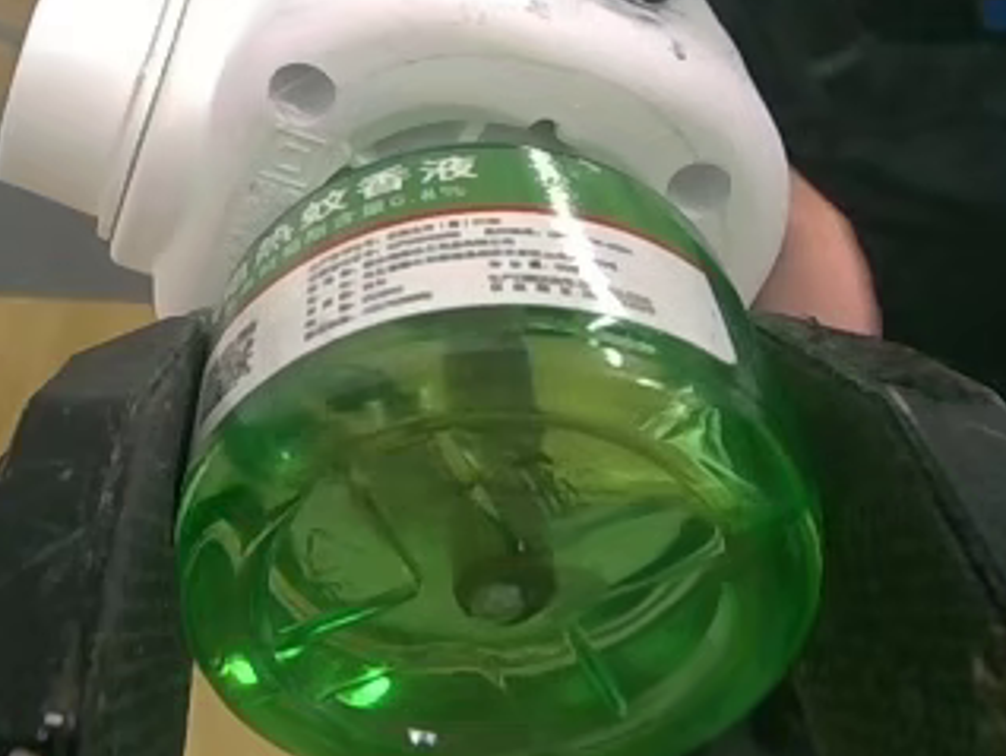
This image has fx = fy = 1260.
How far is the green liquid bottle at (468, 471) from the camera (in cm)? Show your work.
True size: about 3.7 cm
Edges: (191, 471), (795, 471)
Size in pixels = 795 - 191 = 604 px
Depth = focal length * true size / size in pixels = 1260 * 3.7 / 604 = 7.7 cm
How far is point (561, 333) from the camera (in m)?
0.072
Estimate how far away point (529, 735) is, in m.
0.087
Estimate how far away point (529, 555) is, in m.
0.080
